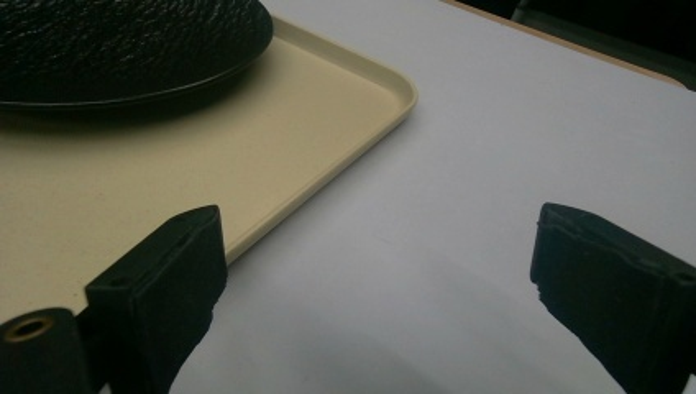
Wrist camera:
Pixel column 261, row 263 appears at a camera distance of 14.8 centimeters.
The estimated depth of pixel column 28, row 100 from the camera is 16.8 centimeters.
From where the picture was taken, pixel column 537, row 84 is about 31.5 centimeters away.
The z-distance from the camera to pixel column 606, row 43 is 143.3 centimeters.
Pixel column 86, row 217 lies at roughly 14.8 centimeters from the camera.
As far as I can tell, pixel column 114, row 314 is 5.6 centimeters from the camera.
